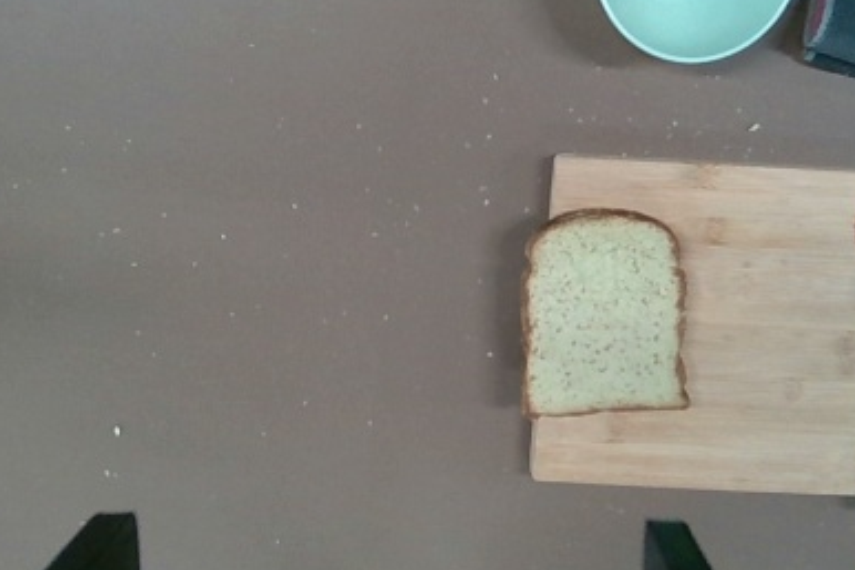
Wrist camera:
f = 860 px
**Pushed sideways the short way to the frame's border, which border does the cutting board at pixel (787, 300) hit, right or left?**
Right

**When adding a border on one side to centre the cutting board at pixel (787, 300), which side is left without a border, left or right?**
Left

